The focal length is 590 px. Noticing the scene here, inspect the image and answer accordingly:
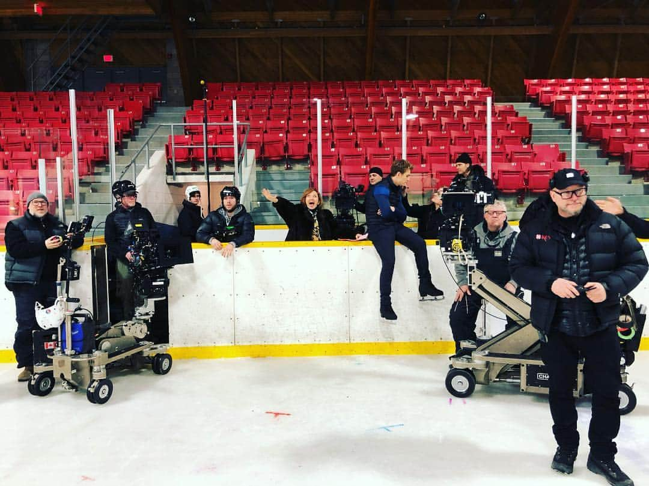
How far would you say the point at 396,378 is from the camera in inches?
187

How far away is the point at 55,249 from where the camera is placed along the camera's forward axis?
185 inches

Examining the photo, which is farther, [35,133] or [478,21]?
[478,21]

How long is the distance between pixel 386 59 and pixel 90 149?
38.7 ft

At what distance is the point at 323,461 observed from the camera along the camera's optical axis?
3146mm

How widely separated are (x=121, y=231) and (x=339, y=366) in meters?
2.22

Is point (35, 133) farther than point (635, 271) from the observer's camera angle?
Yes

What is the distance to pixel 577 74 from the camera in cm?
1670

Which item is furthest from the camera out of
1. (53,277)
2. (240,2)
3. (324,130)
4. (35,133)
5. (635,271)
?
(240,2)

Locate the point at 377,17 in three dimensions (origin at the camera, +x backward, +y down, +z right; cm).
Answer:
(-1547, -595, 138)

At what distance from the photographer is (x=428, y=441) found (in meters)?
3.40

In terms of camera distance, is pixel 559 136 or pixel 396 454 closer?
pixel 396 454

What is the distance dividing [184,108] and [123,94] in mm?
1402

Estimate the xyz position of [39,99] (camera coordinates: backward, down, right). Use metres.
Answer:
(-13.24, -3.24, -6.43)

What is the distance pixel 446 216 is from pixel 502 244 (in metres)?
0.47

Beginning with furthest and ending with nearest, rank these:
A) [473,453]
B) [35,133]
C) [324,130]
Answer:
[324,130]
[35,133]
[473,453]

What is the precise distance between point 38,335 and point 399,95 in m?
10.4

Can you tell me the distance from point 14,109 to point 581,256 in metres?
13.0

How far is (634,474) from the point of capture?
9.56 feet

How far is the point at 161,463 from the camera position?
3127 mm

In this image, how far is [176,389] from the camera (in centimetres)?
450

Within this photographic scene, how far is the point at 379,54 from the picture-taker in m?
16.4

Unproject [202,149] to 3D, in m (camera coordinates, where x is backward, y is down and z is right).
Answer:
(-8.14, -1.29, -1.69)
